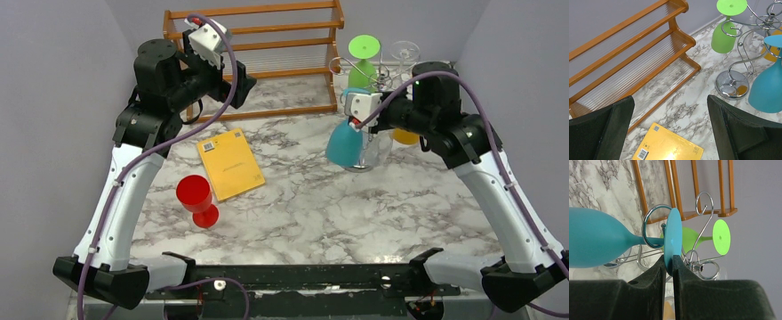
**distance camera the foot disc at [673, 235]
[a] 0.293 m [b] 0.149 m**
[b]

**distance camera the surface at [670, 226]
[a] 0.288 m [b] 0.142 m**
[b]

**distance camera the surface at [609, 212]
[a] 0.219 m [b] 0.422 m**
[b]

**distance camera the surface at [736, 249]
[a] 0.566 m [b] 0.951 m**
[a]

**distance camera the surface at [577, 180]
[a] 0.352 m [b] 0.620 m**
[a]

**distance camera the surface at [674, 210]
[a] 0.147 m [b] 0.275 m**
[a]

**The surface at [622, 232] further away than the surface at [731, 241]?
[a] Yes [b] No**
[b]

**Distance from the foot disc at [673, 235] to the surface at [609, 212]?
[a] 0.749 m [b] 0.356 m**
[b]

